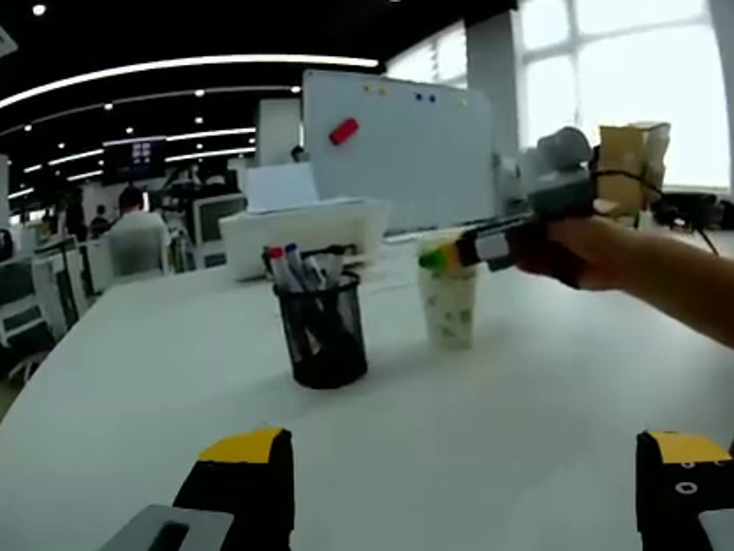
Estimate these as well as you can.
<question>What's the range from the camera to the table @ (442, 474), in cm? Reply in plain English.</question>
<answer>Relative to the camera, the table @ (442, 474) sits at a depth of 21.9 centimetres.</answer>
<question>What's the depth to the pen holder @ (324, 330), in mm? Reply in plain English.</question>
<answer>Measured from the camera, the pen holder @ (324, 330) is 343 millimetres away.</answer>
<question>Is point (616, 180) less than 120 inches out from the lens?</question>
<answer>yes</answer>
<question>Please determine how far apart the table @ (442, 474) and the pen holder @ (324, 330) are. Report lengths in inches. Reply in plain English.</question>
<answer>Measured in 3D, the distance from the table @ (442, 474) to the pen holder @ (324, 330) is 6.7 inches.</answer>
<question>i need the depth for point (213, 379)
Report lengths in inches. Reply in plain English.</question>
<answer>In camera coordinates, point (213, 379) has a depth of 15.4 inches.</answer>
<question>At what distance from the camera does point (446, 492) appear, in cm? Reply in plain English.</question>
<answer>Measured from the camera, point (446, 492) is 20.1 centimetres away.</answer>
